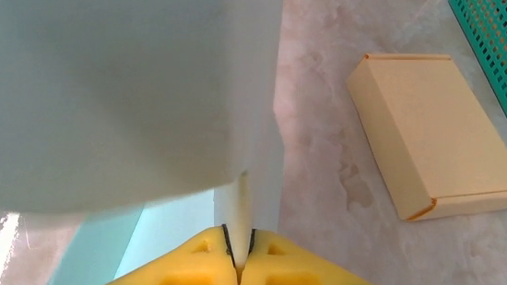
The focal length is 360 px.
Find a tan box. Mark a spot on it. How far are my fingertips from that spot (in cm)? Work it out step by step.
Where the fingertips would meet: pixel (241, 253), depth ≈ 9.3 cm
Tan box: pixel (432, 131), depth ≈ 30.7 cm
Ahead = object depth − fingertip depth = 30.7 − 9.3 = 21.4 cm
Right of the fingertips ≈ 16.5 cm
Down from the fingertips ≈ -2.3 cm
Distance = √(ahead² + right² + down²) = √(21.4² + 16.5² + (-2.3)²) = 27.1 cm
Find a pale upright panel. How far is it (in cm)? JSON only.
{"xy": [129, 57], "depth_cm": 5.5}
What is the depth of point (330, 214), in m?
0.294
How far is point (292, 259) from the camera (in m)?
0.075
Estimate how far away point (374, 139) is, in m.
0.332
